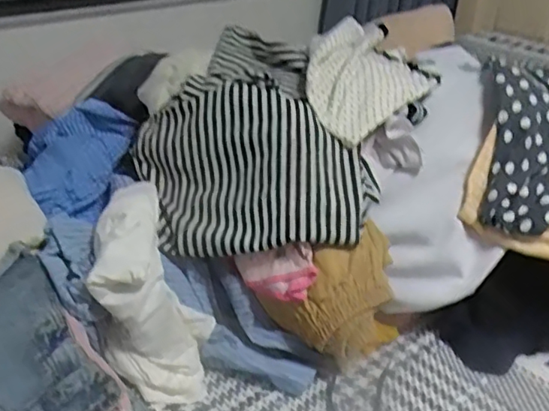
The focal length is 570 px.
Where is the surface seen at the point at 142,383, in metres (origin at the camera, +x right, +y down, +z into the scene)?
(-0.153, 0.207, 0.658)

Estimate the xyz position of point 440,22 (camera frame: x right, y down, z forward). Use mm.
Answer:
(362, -399, 1255)

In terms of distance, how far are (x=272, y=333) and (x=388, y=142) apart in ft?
1.008

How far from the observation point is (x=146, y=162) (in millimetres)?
805

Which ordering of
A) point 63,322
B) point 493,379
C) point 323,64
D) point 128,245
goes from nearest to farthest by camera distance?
1. point 63,322
2. point 128,245
3. point 493,379
4. point 323,64

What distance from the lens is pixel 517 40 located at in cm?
176.0

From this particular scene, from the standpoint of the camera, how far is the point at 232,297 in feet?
2.454

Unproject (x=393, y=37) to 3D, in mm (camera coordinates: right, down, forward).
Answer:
(252, -354, 1211)

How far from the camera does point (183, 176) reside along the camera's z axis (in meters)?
0.782

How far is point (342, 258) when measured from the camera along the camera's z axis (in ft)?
2.342

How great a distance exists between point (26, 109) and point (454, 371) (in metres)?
0.835

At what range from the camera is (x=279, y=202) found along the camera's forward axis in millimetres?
719

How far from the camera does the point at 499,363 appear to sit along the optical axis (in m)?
0.747

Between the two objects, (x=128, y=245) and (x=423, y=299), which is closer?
(x=128, y=245)

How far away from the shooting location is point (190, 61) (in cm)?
87.5

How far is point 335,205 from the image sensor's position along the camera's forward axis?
718 mm

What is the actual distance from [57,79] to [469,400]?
845 millimetres

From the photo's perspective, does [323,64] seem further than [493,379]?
Yes

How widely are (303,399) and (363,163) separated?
1.031ft

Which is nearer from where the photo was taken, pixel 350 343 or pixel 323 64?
pixel 350 343

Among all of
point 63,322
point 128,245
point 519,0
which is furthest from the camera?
point 519,0

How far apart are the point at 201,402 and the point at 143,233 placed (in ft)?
0.689

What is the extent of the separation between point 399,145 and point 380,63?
146mm
